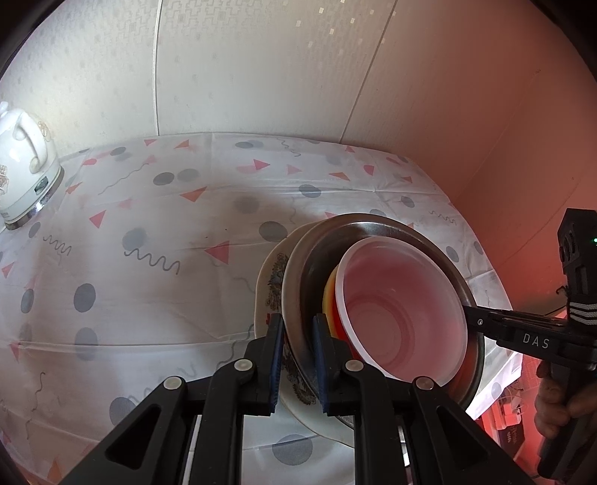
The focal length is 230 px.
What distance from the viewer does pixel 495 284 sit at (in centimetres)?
31.0

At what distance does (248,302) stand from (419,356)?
153 mm

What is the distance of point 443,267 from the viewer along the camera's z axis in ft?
0.605

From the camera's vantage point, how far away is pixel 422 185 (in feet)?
1.401

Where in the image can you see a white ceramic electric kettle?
(23, 166)

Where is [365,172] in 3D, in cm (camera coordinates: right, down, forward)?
(11.9, -12.7, 39.0)

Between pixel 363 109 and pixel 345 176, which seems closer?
pixel 345 176

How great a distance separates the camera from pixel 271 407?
0.062 metres

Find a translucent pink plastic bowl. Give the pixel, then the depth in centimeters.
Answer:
(404,317), 17.9 centimeters

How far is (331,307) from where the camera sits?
128 millimetres

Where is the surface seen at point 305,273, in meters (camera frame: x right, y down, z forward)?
(0.004, 0.019, 0.142)

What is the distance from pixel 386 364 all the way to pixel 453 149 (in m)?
0.775

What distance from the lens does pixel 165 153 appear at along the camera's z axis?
0.303 metres

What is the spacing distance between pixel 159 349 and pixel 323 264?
147 mm

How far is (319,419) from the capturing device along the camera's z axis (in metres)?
0.100

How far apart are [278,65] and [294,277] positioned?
0.382 meters

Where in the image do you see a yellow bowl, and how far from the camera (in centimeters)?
(329, 294), 13.5 centimeters

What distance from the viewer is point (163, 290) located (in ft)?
0.586

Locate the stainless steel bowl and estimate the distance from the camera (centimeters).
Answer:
[318,256], 15.7 centimeters

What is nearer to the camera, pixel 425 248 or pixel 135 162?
pixel 425 248

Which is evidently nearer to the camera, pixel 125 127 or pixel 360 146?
pixel 125 127
